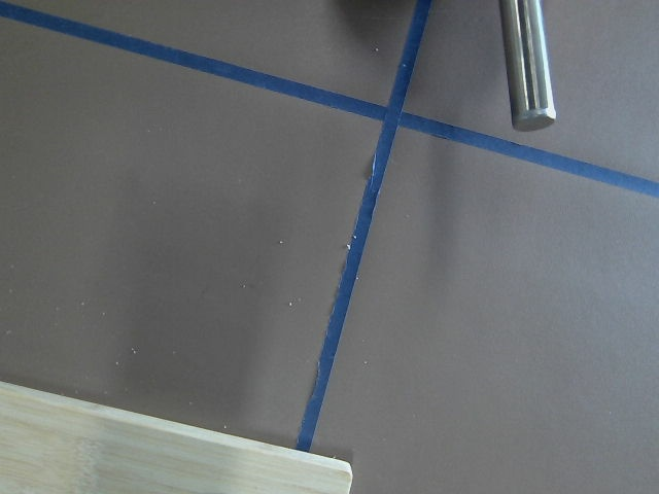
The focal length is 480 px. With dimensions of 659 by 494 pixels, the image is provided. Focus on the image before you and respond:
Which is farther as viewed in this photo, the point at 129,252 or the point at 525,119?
the point at 129,252

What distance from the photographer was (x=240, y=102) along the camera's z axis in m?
0.328

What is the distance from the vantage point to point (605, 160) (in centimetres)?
33.7

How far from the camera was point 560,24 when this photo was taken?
1.101ft

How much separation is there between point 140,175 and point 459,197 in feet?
0.726

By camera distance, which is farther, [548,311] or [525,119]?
[548,311]

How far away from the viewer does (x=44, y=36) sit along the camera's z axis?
32.4 cm

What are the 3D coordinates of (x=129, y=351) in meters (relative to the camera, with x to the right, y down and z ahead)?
(-0.138, 0.073, 0.327)

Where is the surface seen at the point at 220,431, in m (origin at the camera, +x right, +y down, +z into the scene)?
(-0.076, 0.128, 0.328)

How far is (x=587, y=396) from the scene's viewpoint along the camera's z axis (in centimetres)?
33.7

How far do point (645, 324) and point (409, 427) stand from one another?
18.3cm

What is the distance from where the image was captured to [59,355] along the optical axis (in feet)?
1.067

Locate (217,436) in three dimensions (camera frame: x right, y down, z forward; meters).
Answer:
(-0.077, 0.130, 0.322)

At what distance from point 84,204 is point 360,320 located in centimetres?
20.6

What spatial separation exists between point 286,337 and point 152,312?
9.3cm

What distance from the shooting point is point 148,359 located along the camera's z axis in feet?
1.073

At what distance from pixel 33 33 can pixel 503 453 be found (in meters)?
0.437

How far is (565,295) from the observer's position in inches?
13.23

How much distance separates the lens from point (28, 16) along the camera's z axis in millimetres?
324

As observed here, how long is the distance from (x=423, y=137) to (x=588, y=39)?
13.7 cm

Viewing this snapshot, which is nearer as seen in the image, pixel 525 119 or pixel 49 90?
pixel 525 119
